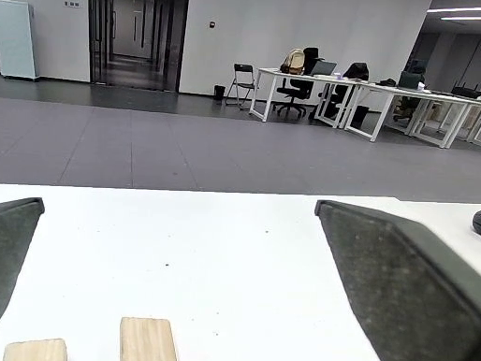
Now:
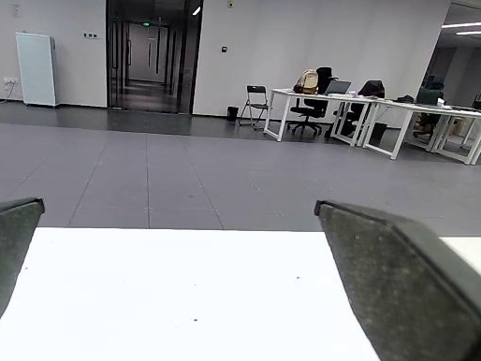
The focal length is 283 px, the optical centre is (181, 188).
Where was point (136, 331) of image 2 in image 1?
[110, 275]
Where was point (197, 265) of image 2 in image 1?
[174, 220]
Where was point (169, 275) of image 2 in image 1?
[146, 228]
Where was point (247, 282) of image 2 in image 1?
[221, 236]
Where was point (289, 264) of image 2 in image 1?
[262, 221]
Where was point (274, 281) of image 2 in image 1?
[247, 235]
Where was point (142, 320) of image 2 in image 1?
[117, 265]
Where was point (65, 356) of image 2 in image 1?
[39, 295]
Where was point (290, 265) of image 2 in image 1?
[263, 222]
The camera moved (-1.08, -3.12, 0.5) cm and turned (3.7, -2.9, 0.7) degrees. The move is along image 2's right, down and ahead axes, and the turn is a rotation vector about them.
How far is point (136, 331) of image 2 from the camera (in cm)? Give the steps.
In image 1: (110, 275)
Lens distortion: small
Without the rotation = (110, 275) rotated by (-3.7, 2.9, -0.7) degrees = (125, 295)
Disparity in y = 295 - 331 = -36 px
Pixels from centre = 295 - 188 = 107 px
Depth = (focal length × move down - pixels from centre × move ahead) / disparity = (283 × (-3.12) - 107 × 0.5) / (-36) = (-882.96 - 53.5) / (-36) = -936.46 / (-36) = 26.0 cm
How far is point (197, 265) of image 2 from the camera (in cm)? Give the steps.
In image 1: (174, 220)
Lens distortion: small
Without the rotation = (174, 220) rotated by (-3.7, 2.9, -0.7) degrees = (189, 239)
Disparity in y = 239 - 265 = -26 px
Pixels from centre = 239 - 188 = 51 px
Depth = (focal length × move down - pixels from centre × move ahead) / disparity = (283 × (-3.12) - 51 × 0.5) / (-26) = (-882.96 - 25.5) / (-26) = -908.46 / (-26) = 34.9 cm
